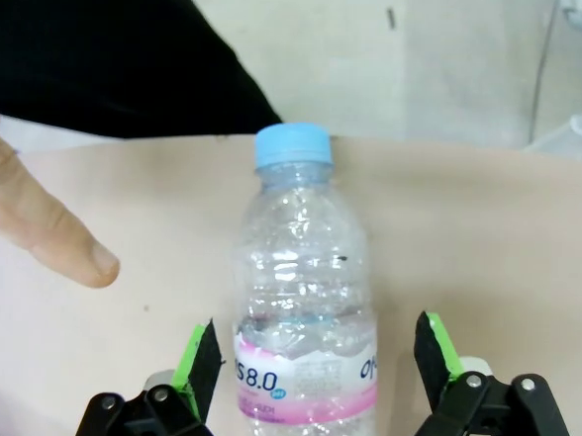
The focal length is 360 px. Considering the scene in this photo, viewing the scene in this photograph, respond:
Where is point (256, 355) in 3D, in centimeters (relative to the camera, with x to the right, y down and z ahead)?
(-1.3, 5.1, 12.7)

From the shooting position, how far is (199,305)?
0.585ft

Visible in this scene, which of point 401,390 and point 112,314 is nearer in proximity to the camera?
point 401,390

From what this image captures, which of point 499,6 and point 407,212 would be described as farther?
point 499,6

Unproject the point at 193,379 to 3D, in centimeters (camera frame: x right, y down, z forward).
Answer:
(-3.2, 5.3, 10.9)

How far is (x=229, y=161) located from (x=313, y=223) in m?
0.069

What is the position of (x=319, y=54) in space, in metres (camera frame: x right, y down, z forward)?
(0.088, -0.519, 1.068)

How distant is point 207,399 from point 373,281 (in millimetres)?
89

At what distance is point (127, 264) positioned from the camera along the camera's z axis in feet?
0.622

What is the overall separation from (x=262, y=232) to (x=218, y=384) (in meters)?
0.094

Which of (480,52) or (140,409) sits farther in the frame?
(480,52)

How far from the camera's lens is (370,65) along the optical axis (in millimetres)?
1032

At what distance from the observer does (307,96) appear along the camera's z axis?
42.05 inches

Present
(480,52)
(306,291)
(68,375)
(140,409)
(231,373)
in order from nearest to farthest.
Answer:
(140,409) → (306,291) → (231,373) → (68,375) → (480,52)

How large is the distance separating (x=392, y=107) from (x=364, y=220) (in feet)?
3.129

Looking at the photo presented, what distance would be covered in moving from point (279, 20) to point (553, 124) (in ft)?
3.205

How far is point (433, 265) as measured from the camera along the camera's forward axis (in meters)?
0.155

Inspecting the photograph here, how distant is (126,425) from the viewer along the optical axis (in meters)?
0.085

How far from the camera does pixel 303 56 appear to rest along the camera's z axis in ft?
3.540

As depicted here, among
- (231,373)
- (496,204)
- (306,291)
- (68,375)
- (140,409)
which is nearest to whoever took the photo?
(140,409)

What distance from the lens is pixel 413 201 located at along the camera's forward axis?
159 millimetres

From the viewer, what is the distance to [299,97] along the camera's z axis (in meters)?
1.073

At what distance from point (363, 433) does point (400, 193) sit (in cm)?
10.6
